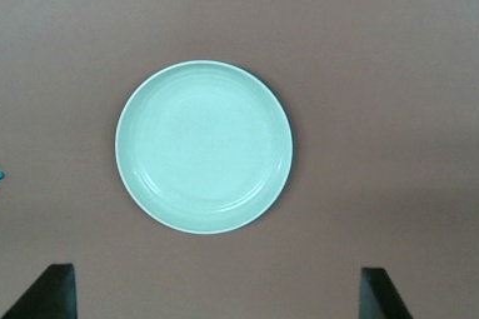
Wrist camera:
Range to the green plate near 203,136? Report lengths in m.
0.558 metres
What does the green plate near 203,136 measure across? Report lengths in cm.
19.7 centimetres
